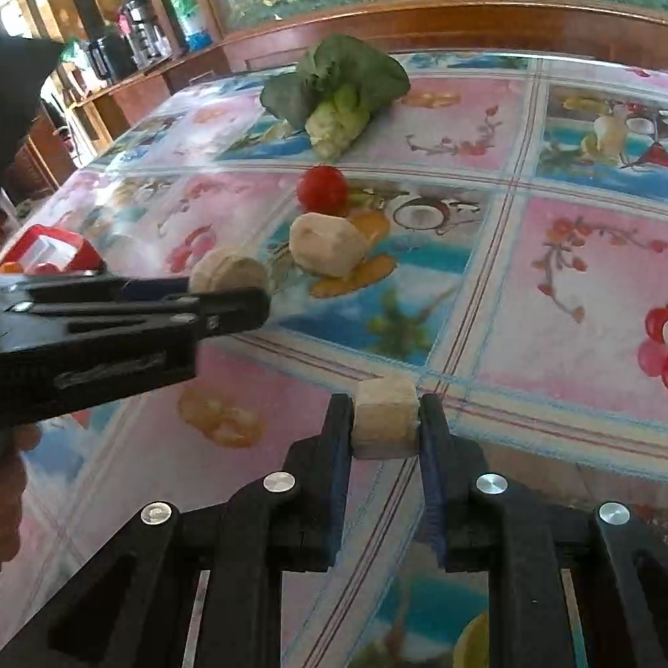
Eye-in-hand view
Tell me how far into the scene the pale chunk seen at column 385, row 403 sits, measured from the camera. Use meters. 0.107 m
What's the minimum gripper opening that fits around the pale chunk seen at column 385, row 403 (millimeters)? 17 mm
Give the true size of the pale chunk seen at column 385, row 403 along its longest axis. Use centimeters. 2.4 cm
